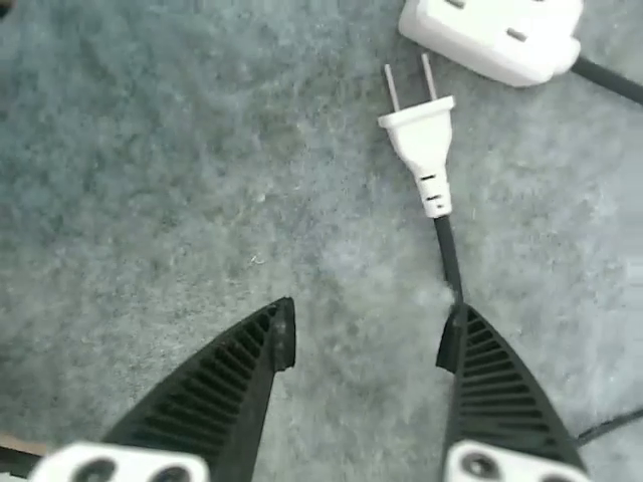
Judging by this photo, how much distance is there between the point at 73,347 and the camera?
16.0 centimetres

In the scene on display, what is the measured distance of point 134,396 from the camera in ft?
0.551

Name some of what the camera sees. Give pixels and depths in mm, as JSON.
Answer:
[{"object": "white outlet socket", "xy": [492, 34], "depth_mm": 134}, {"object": "white two-prong plug", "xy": [422, 136], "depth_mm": 146}]

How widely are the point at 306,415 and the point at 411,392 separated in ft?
0.140

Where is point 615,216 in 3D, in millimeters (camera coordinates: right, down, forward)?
(110, -10, 176)

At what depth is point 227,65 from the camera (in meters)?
0.144

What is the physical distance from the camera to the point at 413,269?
17.0 centimetres

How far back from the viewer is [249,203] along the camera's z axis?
0.510 feet

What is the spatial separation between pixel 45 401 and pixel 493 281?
0.562 ft

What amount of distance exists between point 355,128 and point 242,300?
0.240ft

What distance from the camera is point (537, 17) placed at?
5.30 inches

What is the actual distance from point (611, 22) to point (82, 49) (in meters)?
0.175

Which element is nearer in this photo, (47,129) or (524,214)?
(47,129)

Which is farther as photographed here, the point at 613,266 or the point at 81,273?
the point at 613,266

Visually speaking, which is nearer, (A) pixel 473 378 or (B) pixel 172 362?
(A) pixel 473 378

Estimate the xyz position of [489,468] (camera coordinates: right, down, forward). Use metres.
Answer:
(0.025, 0.036, 0.072)

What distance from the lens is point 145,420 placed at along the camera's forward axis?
83 mm

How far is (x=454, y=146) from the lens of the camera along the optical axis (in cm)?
16.1
